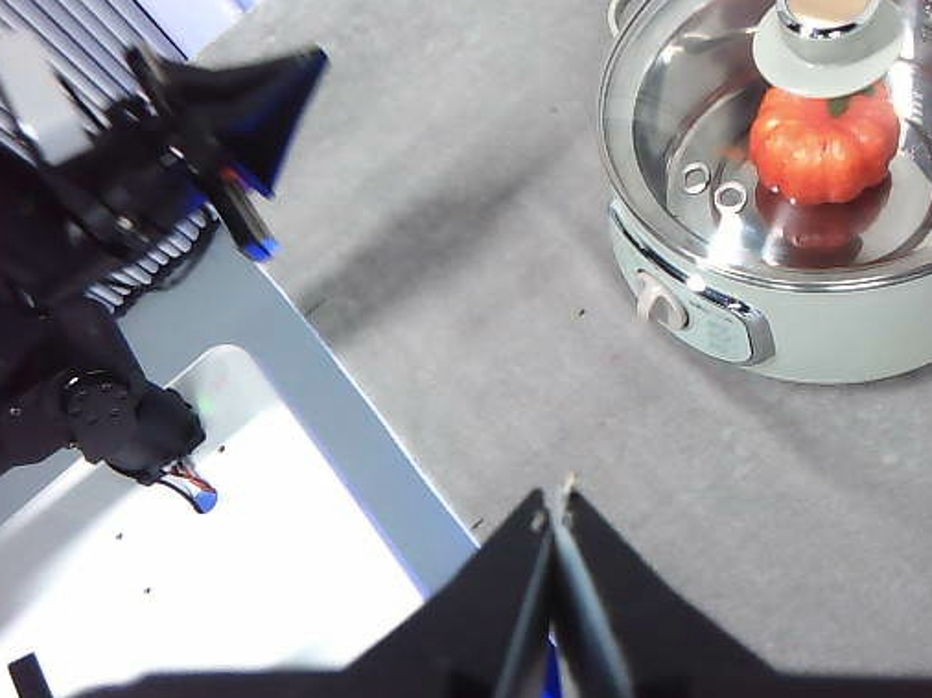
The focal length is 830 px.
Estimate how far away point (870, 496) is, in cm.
47.2
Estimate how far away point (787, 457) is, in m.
0.49
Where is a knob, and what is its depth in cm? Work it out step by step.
Pixel: (652, 291)
Edges: (639, 287), (681, 329)
Size in pixels = √((681 - 639)² + (329 - 287)²) = 59 px
Physical size ≈ 3.4 cm
Distance = focal length × physical size / size in pixels = 830 × 3.4 / 59 = 47.8 cm
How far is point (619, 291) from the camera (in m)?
0.57
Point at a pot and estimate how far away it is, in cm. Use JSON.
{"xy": [864, 288], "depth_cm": 38.3}
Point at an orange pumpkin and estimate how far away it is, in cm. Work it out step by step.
Pixel: (816, 150)
Edges: (750, 149), (897, 141)
Size in pixels = √((897 - 750)² + (149 - 141)²) = 147 px
Physical size ≈ 7.9 cm
Distance = focal length × physical size / size in pixels = 830 × 7.9 / 147 = 44.6 cm
